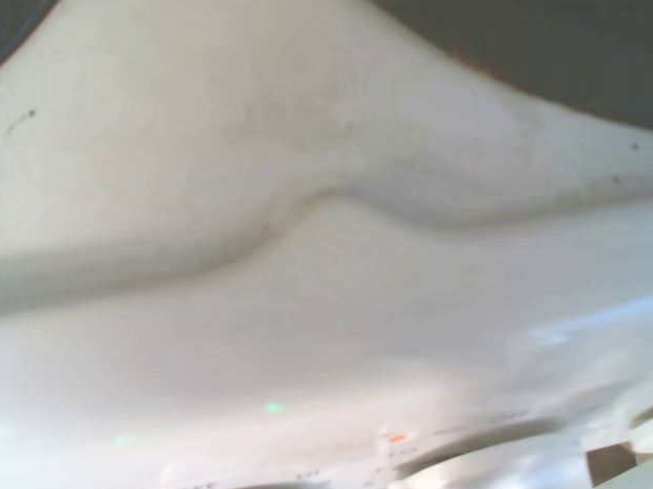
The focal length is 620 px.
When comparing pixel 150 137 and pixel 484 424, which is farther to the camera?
pixel 484 424

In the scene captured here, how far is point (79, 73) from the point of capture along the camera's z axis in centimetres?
11.4

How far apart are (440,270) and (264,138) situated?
0.04 metres

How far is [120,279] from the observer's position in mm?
109

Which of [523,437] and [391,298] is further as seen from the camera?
[523,437]

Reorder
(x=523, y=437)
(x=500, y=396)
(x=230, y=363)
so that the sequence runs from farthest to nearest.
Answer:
1. (x=523, y=437)
2. (x=500, y=396)
3. (x=230, y=363)

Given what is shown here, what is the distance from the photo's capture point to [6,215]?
0.359ft

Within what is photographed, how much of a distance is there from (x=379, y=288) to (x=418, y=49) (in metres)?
0.05

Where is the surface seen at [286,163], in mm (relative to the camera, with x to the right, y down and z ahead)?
(-8, -15, 117)

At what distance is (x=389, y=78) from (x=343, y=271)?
0.137 ft

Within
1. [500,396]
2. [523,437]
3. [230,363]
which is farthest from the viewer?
[523,437]

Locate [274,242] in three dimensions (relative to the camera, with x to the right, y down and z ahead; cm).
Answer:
(-0.9, 0.0, 10.6)

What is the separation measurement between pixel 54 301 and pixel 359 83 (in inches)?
2.65

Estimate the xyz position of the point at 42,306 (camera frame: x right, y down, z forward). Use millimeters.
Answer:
(-46, 10, 102)

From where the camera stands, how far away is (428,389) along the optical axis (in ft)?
0.37

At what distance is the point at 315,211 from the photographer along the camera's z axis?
107 millimetres

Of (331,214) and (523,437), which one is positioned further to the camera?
(523,437)

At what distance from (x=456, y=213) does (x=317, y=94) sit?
35 millimetres

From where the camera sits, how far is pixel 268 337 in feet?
0.34

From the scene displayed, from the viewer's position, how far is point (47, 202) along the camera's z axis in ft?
0.36

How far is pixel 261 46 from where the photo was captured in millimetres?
120

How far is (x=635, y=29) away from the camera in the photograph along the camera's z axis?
130 mm

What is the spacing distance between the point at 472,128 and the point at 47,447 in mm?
94
